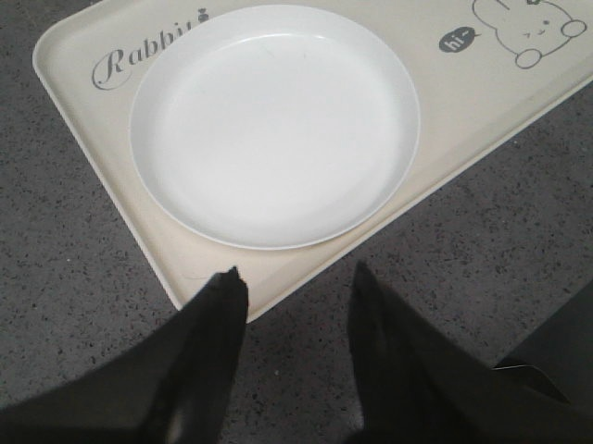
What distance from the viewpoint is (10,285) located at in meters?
0.272

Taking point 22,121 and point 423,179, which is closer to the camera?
point 423,179

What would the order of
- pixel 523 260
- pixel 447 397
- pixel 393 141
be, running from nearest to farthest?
pixel 447 397 < pixel 523 260 < pixel 393 141

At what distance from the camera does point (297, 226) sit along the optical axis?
278 millimetres

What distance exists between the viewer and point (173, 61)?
1.040 ft

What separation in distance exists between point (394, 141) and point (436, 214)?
0.176 ft

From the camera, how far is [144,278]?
0.889 feet

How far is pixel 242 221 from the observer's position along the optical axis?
0.280m

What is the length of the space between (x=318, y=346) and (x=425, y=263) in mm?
80

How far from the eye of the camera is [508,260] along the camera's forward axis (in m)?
0.270

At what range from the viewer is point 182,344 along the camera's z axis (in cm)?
8.1

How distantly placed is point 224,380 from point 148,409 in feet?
0.149

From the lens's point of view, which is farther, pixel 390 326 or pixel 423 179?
pixel 423 179

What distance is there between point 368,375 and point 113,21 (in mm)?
345

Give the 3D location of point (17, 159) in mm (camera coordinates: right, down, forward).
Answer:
(-189, -28, 309)

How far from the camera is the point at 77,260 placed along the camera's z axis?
10.93 inches

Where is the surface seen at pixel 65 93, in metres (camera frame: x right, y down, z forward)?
(-0.166, -0.077, 0.327)

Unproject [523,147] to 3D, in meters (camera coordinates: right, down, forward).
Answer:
(0.149, -0.035, 0.300)

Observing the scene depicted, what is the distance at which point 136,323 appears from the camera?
261 millimetres

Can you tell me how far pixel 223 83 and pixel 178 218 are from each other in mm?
112

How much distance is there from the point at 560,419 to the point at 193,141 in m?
0.274

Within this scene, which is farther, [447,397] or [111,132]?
[111,132]

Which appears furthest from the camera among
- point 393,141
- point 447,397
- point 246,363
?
point 393,141
